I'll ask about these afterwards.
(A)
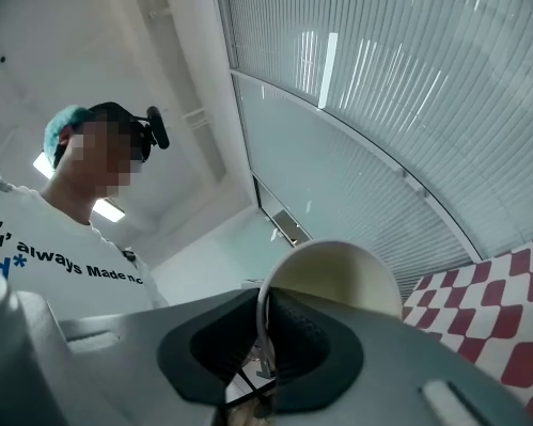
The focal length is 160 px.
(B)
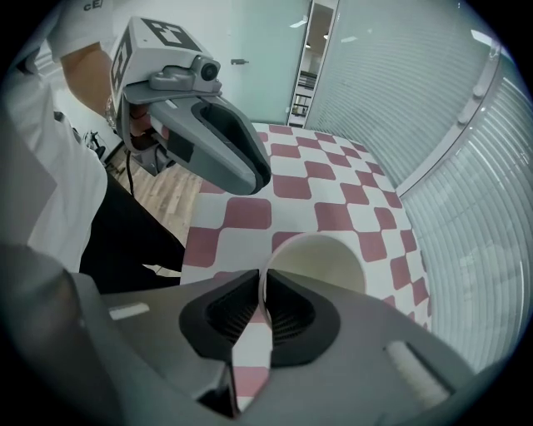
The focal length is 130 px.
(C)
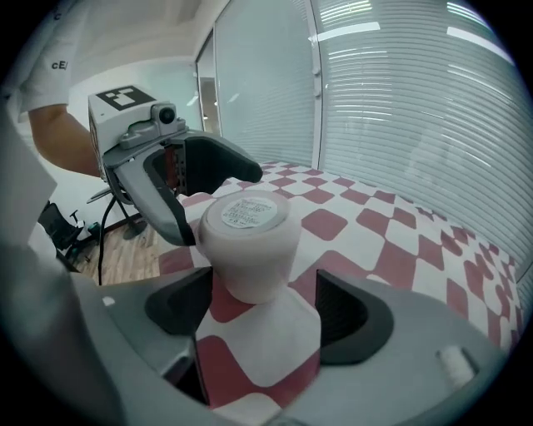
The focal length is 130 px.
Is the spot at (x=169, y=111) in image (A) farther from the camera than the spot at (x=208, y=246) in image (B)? yes
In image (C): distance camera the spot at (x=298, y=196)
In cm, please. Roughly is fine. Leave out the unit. 31
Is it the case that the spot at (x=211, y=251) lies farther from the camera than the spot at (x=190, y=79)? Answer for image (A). yes
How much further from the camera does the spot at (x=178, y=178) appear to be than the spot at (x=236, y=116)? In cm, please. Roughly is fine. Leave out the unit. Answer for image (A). 129
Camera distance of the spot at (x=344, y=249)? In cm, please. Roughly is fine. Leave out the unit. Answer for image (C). 16
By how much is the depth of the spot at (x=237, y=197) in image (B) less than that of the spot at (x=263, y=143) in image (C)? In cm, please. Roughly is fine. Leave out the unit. 53
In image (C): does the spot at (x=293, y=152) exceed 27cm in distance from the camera yes
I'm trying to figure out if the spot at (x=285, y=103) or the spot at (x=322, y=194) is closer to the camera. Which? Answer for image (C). spot at (x=322, y=194)
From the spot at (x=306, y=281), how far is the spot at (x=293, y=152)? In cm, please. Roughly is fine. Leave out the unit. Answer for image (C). 63
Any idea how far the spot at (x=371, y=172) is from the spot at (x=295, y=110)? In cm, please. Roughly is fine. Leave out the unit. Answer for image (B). 233
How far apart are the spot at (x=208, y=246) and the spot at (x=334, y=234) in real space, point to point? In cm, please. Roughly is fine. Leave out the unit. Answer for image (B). 23
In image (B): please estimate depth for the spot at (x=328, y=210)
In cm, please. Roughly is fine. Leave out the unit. 25
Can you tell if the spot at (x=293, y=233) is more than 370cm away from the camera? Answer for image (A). no
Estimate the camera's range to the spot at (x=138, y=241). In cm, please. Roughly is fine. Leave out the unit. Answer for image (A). 265
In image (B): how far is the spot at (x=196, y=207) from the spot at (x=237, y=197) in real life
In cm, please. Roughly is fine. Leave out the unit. 8
